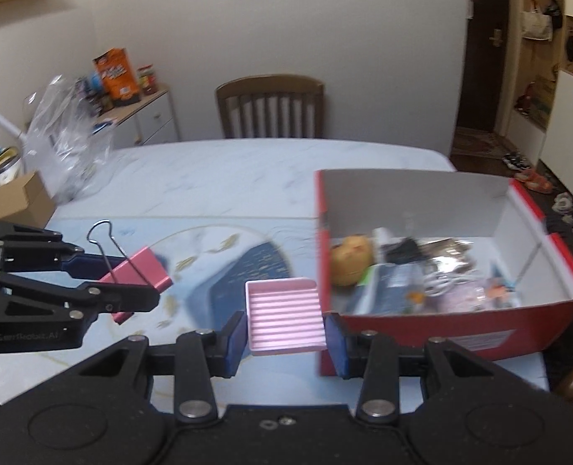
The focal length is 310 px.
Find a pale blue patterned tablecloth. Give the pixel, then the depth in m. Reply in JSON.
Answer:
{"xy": [219, 178], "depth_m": 0.576}

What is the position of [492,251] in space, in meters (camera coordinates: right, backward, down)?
(0.300, -0.382, 0.022)

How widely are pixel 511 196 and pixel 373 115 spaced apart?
1.005 meters

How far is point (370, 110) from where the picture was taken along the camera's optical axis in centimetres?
122.3

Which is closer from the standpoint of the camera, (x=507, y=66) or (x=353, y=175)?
(x=353, y=175)

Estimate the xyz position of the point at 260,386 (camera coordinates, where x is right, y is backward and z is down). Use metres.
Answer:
(-0.026, -0.274, 0.147)

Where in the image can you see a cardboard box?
[16,201]

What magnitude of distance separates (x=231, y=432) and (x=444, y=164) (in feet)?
2.163

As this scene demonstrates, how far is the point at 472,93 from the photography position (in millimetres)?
2356

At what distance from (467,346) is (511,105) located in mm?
3023

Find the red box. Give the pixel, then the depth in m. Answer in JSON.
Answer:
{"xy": [524, 324], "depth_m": 0.203}

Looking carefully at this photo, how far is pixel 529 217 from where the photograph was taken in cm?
29.9

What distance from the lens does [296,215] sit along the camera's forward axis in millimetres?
473

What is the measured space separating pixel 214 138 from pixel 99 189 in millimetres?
871

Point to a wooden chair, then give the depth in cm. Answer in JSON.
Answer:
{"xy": [272, 106], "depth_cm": 125.6}

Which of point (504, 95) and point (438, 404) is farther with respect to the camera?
point (504, 95)

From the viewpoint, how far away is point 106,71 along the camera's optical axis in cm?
100.8

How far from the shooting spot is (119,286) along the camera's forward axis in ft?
0.521

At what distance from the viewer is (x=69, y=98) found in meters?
0.613

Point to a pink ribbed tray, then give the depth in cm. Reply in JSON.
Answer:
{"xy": [284, 316], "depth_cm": 14.8}

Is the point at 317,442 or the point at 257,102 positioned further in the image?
the point at 257,102

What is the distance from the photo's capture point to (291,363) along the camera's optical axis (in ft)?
0.953
